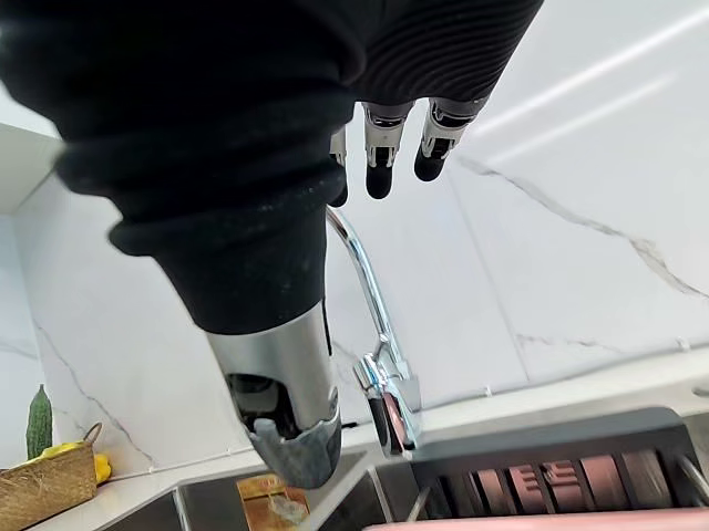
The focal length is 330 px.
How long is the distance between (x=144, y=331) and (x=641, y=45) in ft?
3.108

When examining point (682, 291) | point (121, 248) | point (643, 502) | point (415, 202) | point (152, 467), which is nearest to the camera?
point (121, 248)

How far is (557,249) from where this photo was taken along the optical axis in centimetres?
40.9

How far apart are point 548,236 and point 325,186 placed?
0.438 metres

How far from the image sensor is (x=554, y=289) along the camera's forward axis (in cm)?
40.7

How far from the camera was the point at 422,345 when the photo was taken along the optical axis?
0.479m

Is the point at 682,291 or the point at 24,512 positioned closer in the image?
the point at 682,291

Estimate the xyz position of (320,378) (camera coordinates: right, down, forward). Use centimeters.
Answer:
(-0.6, 2.4, 7.9)

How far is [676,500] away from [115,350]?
0.948m

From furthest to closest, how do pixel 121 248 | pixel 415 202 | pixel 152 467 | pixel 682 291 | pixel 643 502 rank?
pixel 152 467 > pixel 415 202 > pixel 682 291 > pixel 643 502 > pixel 121 248

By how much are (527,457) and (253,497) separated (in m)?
0.385

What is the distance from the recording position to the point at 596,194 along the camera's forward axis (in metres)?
0.395

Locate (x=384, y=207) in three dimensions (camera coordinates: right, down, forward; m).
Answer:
(0.061, -0.110, 0.525)

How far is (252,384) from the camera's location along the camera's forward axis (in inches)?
2.90

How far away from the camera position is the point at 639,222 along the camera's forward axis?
1.223 ft

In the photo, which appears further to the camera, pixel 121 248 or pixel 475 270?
pixel 475 270

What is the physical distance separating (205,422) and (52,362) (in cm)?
56.8

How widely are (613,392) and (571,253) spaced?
15.9 cm

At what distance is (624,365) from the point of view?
369mm

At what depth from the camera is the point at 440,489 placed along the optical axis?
0.961ft

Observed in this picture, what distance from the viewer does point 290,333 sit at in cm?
6.8

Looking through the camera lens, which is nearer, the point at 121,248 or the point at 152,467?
the point at 121,248

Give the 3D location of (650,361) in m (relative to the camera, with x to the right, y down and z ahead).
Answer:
(0.327, 0.090, 0.357)
